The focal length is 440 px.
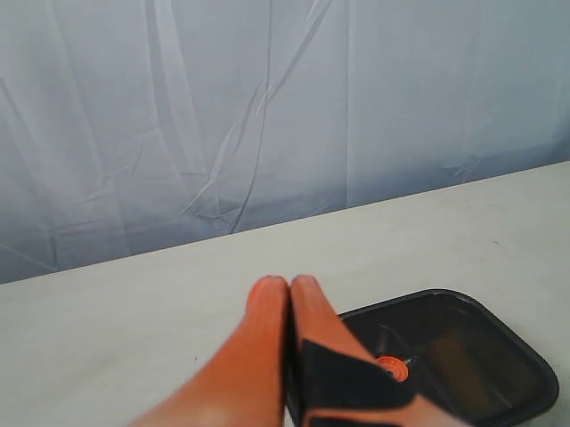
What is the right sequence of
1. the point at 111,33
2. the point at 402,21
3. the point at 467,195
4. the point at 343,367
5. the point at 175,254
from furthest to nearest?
the point at 467,195
the point at 402,21
the point at 175,254
the point at 111,33
the point at 343,367

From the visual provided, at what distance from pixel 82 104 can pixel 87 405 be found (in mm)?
388

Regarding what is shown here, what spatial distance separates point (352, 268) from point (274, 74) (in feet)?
1.045

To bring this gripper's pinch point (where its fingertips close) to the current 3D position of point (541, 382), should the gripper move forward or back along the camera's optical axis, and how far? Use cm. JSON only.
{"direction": "forward", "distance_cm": 24.4}

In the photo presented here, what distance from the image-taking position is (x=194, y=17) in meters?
0.611

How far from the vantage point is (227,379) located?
0.071 m

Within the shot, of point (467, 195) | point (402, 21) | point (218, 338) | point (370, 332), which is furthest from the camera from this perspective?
point (467, 195)

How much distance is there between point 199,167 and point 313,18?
0.292 metres

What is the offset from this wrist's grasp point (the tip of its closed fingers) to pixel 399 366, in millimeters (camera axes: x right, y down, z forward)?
(103, 123, 278)

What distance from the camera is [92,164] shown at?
0.657 meters

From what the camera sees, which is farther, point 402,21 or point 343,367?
point 402,21

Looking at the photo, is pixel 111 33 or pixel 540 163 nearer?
pixel 111 33

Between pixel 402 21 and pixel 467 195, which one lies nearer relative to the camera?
pixel 402 21

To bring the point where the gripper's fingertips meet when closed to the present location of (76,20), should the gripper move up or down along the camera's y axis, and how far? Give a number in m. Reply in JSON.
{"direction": "up", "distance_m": 0.254}

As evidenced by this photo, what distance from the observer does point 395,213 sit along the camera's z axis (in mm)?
757

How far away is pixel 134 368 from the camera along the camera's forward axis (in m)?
0.475

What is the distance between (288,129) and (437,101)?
0.945 ft

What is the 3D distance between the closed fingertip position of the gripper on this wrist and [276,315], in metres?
0.027

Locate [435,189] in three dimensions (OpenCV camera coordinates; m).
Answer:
(0.287, -0.008, 0.832)

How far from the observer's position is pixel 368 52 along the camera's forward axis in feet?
2.354

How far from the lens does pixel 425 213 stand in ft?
2.475

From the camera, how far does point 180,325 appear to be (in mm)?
531

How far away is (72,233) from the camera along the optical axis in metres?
0.696

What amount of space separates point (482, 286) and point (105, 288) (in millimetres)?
502

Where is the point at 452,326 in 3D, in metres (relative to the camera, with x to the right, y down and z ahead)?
(0.175, 0.137, 0.456)

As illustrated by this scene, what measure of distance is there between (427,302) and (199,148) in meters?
0.414

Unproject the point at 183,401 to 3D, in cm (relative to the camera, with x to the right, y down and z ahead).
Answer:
(-1.4, 3.0, 6.4)
